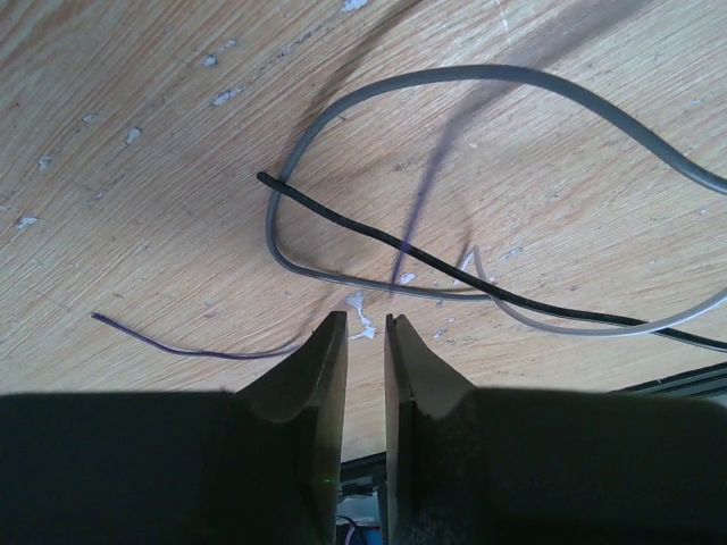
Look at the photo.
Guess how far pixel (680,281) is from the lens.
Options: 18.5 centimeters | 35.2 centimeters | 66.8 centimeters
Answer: 18.5 centimeters
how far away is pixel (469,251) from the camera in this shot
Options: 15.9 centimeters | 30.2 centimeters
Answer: 15.9 centimeters
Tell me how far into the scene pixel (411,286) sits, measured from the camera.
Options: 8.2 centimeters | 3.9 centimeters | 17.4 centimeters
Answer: 17.4 centimeters
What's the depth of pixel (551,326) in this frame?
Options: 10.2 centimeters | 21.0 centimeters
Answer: 21.0 centimeters
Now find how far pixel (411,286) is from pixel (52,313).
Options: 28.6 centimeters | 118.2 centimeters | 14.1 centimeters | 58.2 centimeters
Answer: 14.1 centimeters
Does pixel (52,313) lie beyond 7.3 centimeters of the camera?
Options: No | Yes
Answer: Yes
